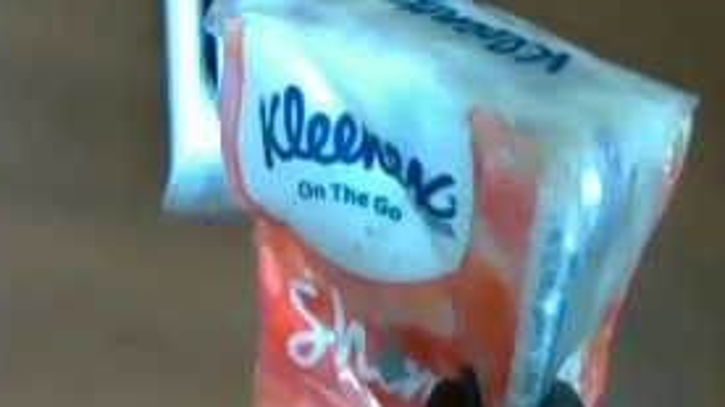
- Of the tissue pack at pixel <439, 256> and pixel <232, 361>, which sits deeper in the scene?
- Pixel <232, 361>.
- So how far is the tissue pack at pixel <439, 256> from pixel <80, 82>?
- ~0.254 meters.
- is pixel <80, 82> nearer to camera compared to pixel <610, 85>
(yes/no)
- No.
